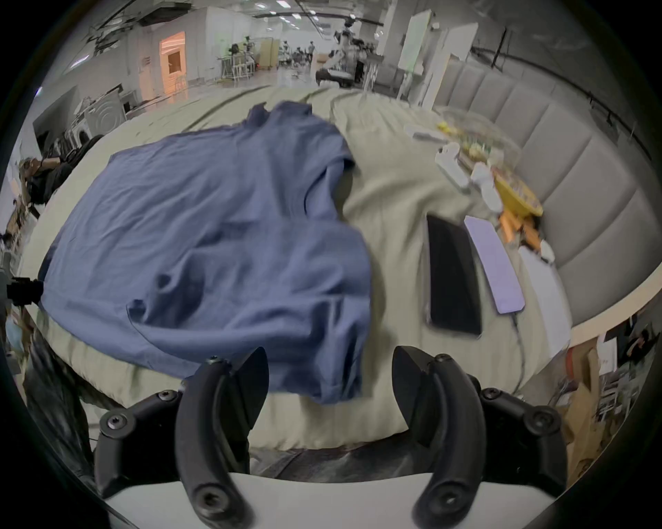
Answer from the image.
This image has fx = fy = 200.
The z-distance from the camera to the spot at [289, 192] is 23 cm.
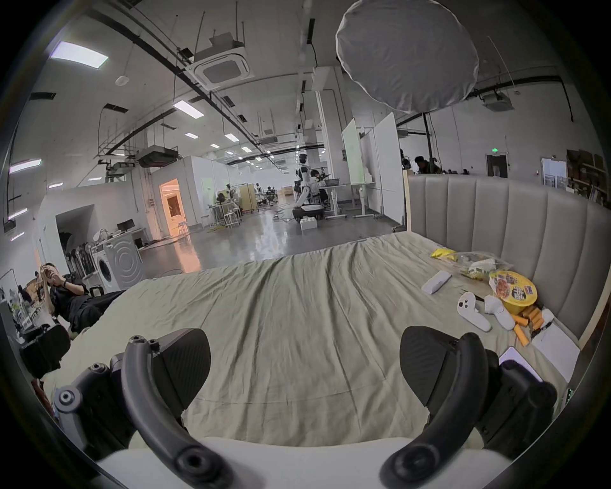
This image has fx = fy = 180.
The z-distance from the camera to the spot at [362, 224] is 324 cm.
